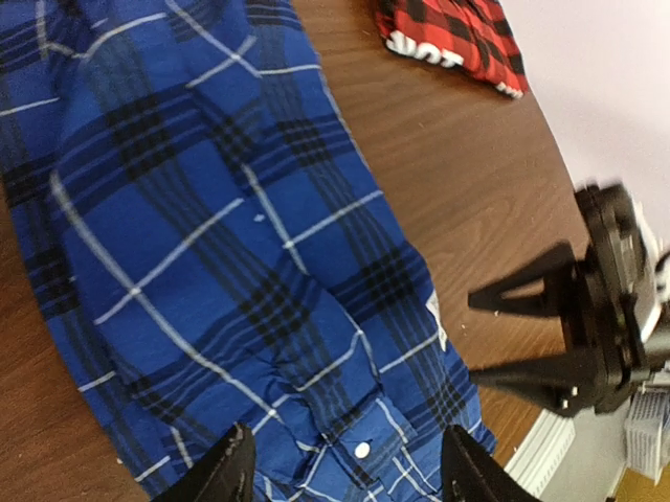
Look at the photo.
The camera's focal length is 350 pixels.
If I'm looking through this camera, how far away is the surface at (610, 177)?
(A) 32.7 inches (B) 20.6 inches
B

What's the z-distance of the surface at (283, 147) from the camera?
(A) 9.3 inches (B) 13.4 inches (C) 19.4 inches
A

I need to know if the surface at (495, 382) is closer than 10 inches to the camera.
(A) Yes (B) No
A

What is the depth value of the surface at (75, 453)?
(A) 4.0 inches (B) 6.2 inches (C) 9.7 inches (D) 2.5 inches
B

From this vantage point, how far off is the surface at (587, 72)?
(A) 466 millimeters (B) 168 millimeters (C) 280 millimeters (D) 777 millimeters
A

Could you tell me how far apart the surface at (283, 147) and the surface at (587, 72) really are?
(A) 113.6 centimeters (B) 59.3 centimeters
B

